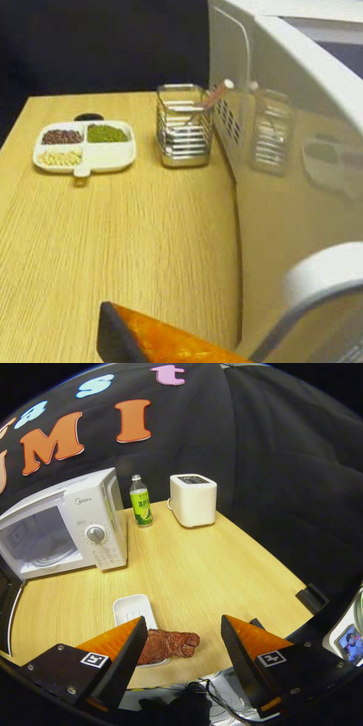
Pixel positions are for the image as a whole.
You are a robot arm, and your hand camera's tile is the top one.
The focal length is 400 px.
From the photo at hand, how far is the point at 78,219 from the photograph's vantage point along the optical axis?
477 mm

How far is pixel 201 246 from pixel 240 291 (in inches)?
3.25

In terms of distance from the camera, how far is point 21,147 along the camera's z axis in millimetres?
617

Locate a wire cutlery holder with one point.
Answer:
(183, 129)

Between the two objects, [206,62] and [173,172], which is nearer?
[173,172]

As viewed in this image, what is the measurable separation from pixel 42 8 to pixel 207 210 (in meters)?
0.637

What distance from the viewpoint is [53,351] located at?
12.28 inches

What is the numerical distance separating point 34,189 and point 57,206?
0.184 ft

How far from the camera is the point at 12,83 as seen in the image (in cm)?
90.5

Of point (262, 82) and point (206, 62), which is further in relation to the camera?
point (206, 62)

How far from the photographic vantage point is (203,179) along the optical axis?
1.911 ft

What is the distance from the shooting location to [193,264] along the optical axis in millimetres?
434

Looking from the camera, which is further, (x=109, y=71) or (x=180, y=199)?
(x=109, y=71)

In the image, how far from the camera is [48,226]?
456 mm

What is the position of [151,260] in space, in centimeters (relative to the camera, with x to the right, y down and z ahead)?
(-2.9, 9.7, 43.3)

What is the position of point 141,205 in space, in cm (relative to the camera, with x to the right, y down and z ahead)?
(-5.2, 3.5, 51.5)

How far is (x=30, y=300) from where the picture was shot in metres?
0.356

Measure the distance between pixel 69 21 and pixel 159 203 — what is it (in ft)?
1.836
